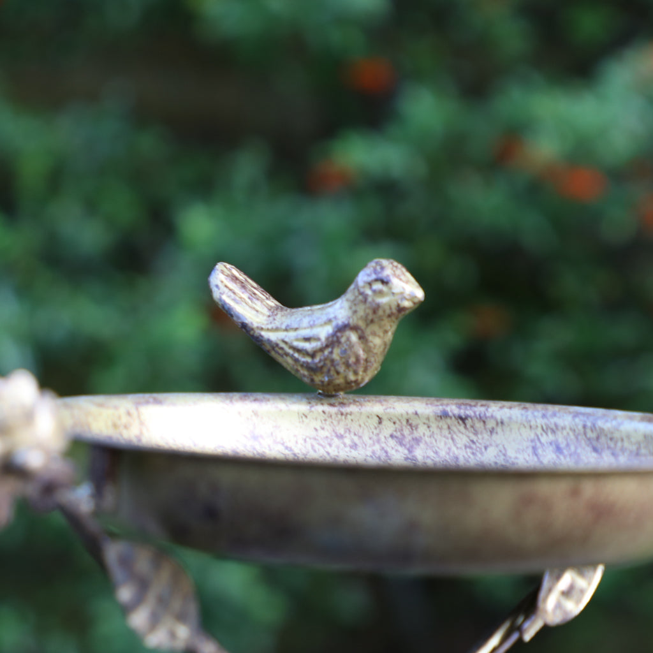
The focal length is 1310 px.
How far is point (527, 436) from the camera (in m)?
0.42
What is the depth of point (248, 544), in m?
0.39
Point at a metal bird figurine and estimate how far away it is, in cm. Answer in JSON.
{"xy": [324, 327], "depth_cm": 42.1}
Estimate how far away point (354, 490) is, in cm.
36.9
